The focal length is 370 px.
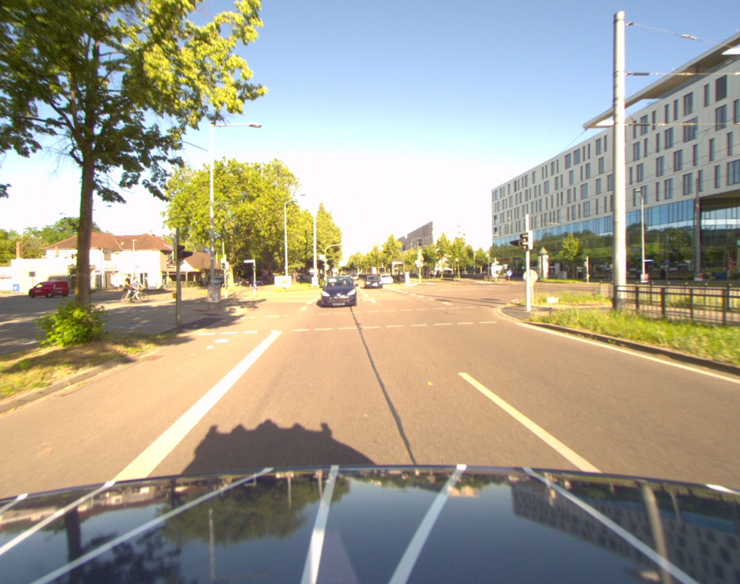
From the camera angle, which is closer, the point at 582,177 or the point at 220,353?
the point at 220,353

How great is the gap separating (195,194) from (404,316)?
3468cm

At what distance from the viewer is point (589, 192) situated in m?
72.2

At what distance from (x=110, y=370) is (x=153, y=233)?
224 ft

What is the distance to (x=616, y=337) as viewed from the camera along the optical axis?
8.17 metres

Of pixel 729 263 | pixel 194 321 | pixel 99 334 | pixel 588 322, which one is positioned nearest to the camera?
pixel 99 334

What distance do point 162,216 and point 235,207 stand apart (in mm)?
8337

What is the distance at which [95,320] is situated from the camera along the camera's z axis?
734cm

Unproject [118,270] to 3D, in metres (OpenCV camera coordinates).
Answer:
(-42.35, -3.52, 58.69)

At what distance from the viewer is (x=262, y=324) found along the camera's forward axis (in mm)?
13302

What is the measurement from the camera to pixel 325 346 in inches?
344

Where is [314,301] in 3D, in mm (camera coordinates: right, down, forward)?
(-3552, 578, 22663)

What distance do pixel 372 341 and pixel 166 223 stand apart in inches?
1517

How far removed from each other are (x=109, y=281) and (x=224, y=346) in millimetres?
55360

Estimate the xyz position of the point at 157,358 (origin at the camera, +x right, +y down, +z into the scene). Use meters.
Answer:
(-4.70, 1.47, 7.85)

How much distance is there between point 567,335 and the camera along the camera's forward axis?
360 inches

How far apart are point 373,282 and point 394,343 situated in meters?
31.4

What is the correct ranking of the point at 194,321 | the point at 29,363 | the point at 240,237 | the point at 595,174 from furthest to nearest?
the point at 595,174 → the point at 240,237 → the point at 194,321 → the point at 29,363

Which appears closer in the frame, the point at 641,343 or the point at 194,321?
the point at 641,343

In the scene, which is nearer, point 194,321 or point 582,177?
point 194,321

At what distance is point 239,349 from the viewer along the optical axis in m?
8.74

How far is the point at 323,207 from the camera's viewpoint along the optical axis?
2103 inches

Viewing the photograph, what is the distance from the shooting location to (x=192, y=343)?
971 centimetres
